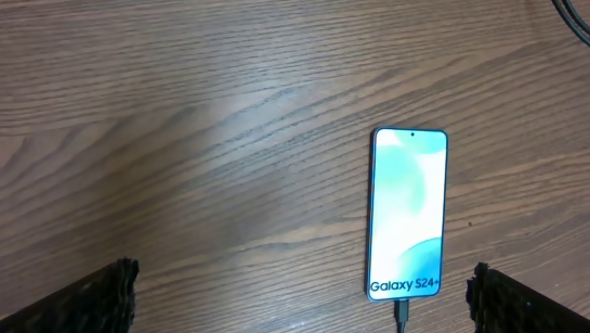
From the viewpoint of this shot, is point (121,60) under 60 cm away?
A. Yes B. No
A. Yes

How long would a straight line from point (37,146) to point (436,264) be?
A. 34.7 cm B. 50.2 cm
A. 34.7 cm

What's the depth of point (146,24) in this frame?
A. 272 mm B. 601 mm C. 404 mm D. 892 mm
A. 272 mm

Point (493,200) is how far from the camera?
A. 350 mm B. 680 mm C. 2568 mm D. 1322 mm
A. 350 mm

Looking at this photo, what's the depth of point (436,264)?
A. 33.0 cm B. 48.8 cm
A. 33.0 cm

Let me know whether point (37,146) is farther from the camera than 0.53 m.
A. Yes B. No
B. No

